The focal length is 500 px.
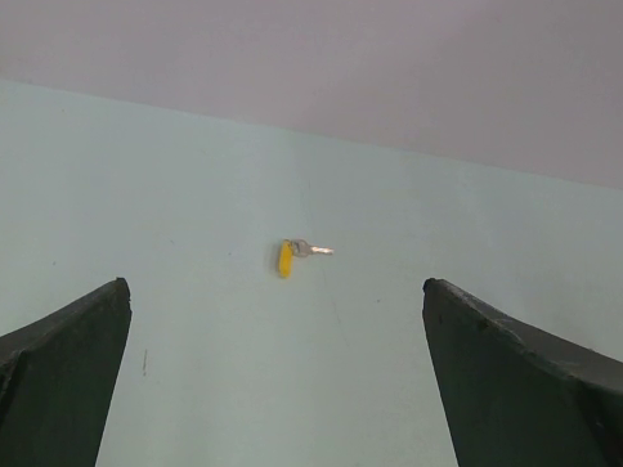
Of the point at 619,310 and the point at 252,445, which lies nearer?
the point at 252,445

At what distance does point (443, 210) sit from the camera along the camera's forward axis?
2.361 ft

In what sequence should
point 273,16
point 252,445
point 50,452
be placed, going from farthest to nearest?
1. point 273,16
2. point 252,445
3. point 50,452

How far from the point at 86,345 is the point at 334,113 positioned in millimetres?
642

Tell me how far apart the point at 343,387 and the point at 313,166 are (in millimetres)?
317

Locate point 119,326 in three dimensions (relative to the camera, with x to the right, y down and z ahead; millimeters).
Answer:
(-54, 26, 137)

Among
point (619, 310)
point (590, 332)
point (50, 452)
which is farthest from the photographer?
point (619, 310)

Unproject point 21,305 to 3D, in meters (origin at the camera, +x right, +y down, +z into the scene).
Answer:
(-0.261, 0.065, 0.434)

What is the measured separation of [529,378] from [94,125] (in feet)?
2.046

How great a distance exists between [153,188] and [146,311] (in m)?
0.165

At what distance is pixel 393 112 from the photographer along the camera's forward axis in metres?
0.729

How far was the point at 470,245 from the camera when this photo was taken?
68.7 cm

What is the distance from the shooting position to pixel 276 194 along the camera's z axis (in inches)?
24.96

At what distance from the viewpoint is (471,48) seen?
0.666 meters

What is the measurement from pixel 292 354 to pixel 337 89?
0.375m

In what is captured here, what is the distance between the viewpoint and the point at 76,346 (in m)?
0.108

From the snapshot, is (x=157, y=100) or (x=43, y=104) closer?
(x=43, y=104)

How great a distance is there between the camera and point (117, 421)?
0.401 m

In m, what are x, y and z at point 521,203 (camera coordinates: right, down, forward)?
(0.321, -0.045, 0.789)

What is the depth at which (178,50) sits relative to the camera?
2.037ft

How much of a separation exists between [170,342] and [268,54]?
1.255ft

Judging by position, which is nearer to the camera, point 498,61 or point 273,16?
point 273,16

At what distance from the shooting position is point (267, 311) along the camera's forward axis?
518 millimetres
